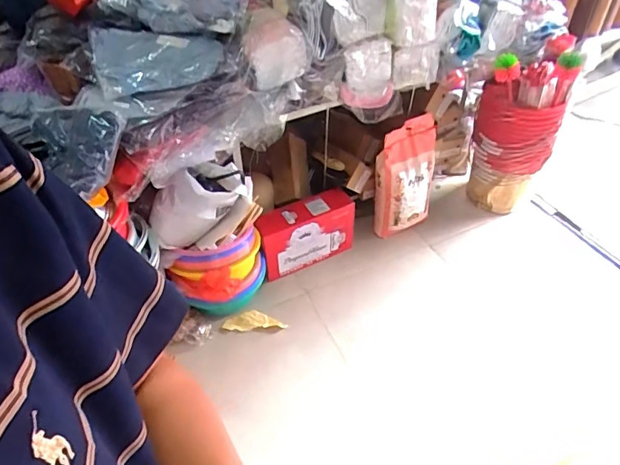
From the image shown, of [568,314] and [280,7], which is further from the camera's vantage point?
[568,314]

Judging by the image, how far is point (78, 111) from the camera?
4.352 feet

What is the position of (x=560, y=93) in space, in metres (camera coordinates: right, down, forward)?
(1.080, -0.598, 2.008)

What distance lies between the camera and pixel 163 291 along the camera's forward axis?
0.361 meters

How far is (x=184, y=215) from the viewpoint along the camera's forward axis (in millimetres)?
1539

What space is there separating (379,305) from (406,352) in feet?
0.751

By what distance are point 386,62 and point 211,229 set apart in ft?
2.952

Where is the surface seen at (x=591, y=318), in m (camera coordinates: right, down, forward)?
(1.111, 0.339, 1.837)

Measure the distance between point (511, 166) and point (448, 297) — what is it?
0.714m

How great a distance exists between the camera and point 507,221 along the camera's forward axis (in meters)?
2.298

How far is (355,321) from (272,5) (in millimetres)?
1153

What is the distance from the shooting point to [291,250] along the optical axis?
6.109 feet

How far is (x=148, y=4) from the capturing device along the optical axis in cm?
140.1

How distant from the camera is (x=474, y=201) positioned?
2.392 metres

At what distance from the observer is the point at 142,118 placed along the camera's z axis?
1241 mm

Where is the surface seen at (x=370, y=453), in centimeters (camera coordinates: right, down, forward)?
(20.4, 74.3, 155.7)

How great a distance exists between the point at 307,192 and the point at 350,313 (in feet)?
1.878

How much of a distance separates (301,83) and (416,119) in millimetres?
690

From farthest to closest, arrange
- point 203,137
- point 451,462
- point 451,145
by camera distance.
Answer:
point 451,145 → point 451,462 → point 203,137

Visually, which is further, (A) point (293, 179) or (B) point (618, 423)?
(A) point (293, 179)

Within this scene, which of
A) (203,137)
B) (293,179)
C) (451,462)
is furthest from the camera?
(293,179)

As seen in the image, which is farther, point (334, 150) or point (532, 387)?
point (334, 150)

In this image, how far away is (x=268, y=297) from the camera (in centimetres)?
184.4
